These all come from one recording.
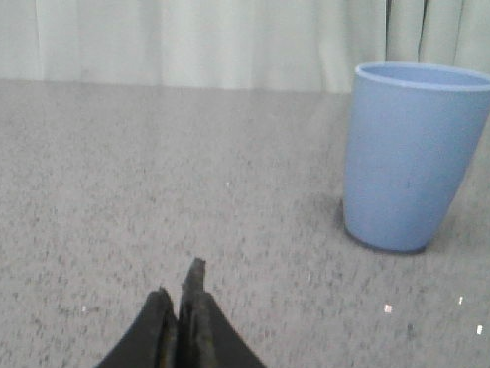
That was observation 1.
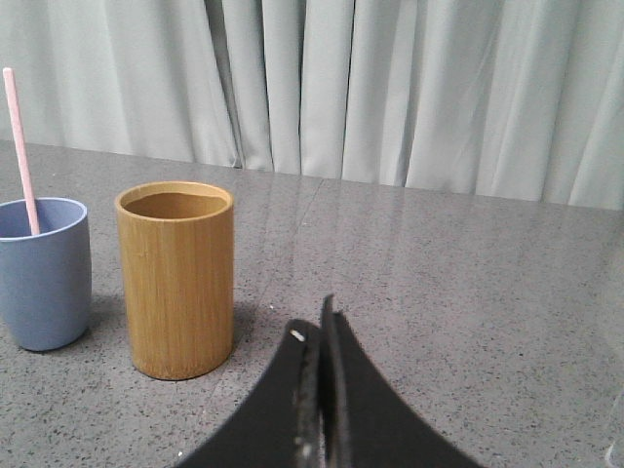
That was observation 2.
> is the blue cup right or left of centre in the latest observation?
left
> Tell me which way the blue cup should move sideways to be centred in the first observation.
left
